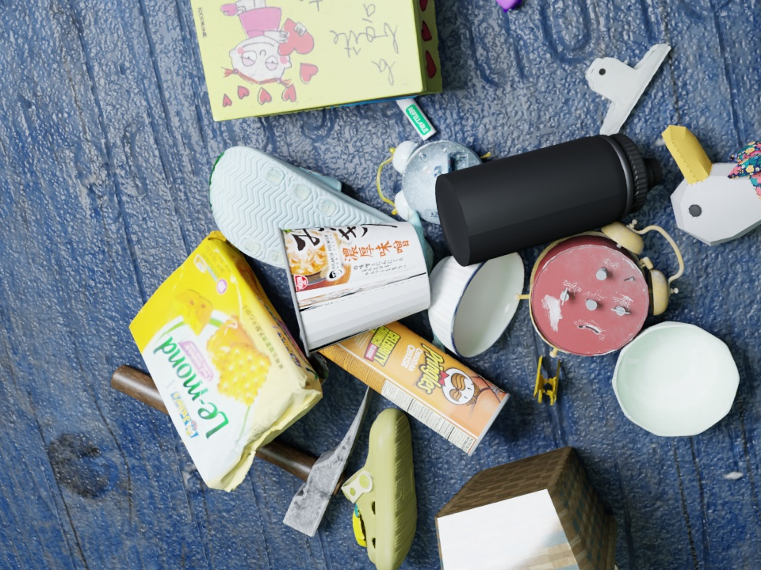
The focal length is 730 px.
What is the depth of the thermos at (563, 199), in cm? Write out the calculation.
Edges: (439, 224), (658, 165)
Real size across the line of sight ≈ 20.9 cm
Apparent size = √((658 - 439)² + (224 - 165)²) = 227 px
Depth = focal length × real size / apparent size = 730 × 20.9 / 227 = 67.2 cm
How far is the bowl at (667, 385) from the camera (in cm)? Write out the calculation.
Edges: (611, 380), (739, 380)
Real size across the line of sight ≈ 12.8 cm
Apparent size = 739 - 611 = 128 px
Depth = focal length × real size / apparent size = 730 × 12.8 / 128 = 73.0 cm
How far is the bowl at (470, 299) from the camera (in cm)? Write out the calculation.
Edges: (474, 264), (474, 356)
Real size across the line of sight ≈ 9.3 cm
Apparent size = 356 - 264 = 92 px
Depth = focal length × real size / apparent size = 730 × 9.3 / 92 = 73.8 cm
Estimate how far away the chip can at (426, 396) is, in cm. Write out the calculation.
Edges: (327, 346), (478, 446)
Real size across the line of sight ≈ 18.8 cm
Apparent size = √((478 - 327)² + (446 - 346)²) = 181 px
Depth = focal length × real size / apparent size = 730 × 18.8 / 181 = 75.8 cm
